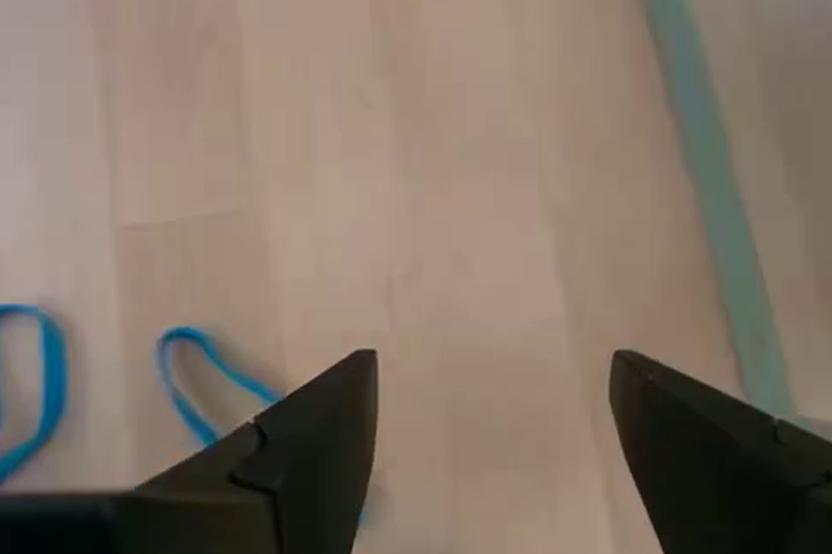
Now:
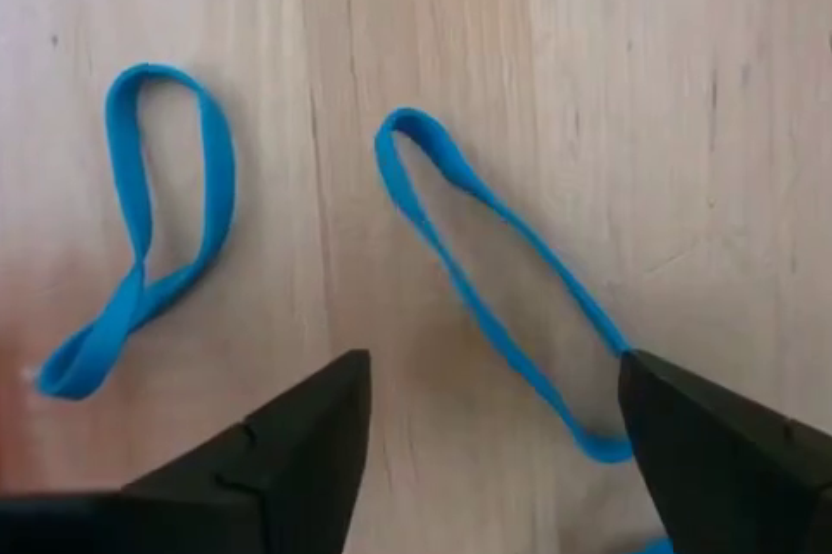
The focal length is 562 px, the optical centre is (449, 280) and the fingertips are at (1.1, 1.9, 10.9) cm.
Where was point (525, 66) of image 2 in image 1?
[271, 301]
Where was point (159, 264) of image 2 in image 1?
[5, 443]
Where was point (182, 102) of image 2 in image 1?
[29, 328]
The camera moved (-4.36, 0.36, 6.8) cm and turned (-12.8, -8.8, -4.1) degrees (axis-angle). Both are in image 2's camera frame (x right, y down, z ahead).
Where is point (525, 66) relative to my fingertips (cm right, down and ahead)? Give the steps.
In image 1: (271, 301)
Lens distortion: small
Corrected for the turn = (271, 301) rotated by (12.8, 8.8, 4.1) degrees = (364, 166)
Parallax in x = 364 − 525 = -161 px
Pixels from centre = 364 − 449 = -85 px
Depth = (focal length × move right − pixels from centre × move ahead) / parallax = (562 × (-4.36) − (-85) × 6.8) / (-161) = (-2450.32 − (-578)) / (-161) = -1872.32 / (-161) = 11.6 cm
Right of the camera = (x − centre x) × depth / focal length = (525 − 449) × 11.6 / 562 = 1.6 cm
Down from the camera = (y − centre y) × depth / focal length = (66 − 280) × 11.6 / 562 = -4.4 cm
Offset = (right, down, depth) − fingertips = (1.6, -4.4, 11.6) − (1.1, 1.9, 10.9) = (0.5, -6.3, 0.7) cm
If I closed now, would that point be between the fingertips? no
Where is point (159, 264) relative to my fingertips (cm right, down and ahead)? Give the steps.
In image 1: (5, 443)
Lens distortion: small, but the shift is too small to rely on once the turn is undone
Estimated depth ≈ 11.7 cm
Right of the camera = (x − centre x) × depth / focal length = (159 − 449) × 11.7 / 562 = -6.0 cm
Down from the camera = (y − centre y) × depth / focal length = (264 − 280) × 11.7 / 562 = -0.3 cm
Offset = (right, down, depth) − fingertips = (-6.0, -0.3, 11.7) − (1.1, 1.9, 10.9) = (-7.1, -2.2, 0.8) cm
If I closed now, would that point be between the fingertips? no
